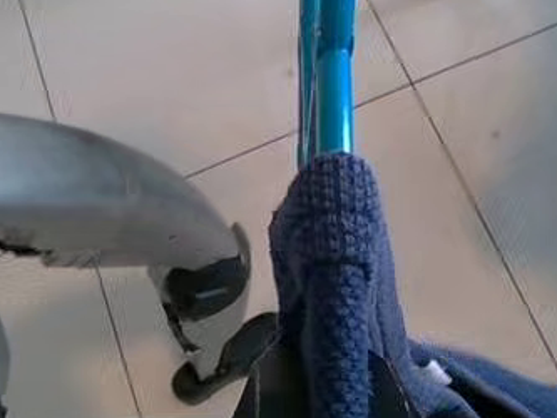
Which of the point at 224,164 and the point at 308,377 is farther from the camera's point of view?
the point at 224,164

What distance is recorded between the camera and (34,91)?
39.71 inches

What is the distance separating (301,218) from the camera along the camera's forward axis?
0.085 m

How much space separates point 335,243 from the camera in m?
0.080

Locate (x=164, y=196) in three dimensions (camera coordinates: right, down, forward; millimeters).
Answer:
(-78, -8, 467)

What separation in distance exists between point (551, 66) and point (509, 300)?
31.1 cm

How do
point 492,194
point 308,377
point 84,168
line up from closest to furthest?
point 308,377 → point 84,168 → point 492,194

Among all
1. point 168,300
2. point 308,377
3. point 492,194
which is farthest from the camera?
point 492,194

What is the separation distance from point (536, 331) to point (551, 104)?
29.1 cm

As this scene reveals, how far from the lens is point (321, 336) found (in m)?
0.076

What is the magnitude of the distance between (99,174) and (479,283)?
1.786 feet

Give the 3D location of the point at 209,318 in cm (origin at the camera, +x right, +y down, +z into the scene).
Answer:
(-6.5, 10.4, 64.2)

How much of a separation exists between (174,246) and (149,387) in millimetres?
382

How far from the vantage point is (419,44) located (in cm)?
93.1

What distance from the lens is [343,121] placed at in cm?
10.1

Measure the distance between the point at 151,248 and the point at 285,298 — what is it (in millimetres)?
410

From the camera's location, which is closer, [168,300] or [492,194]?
[168,300]

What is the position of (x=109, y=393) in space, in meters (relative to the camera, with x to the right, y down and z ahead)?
(-0.211, 0.230, 0.831)

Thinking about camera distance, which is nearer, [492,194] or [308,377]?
[308,377]

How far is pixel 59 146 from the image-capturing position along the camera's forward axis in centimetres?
39.7

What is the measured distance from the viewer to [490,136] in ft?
2.877

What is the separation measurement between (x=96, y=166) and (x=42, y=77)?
0.668 meters

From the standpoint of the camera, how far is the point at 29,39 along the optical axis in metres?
1.049
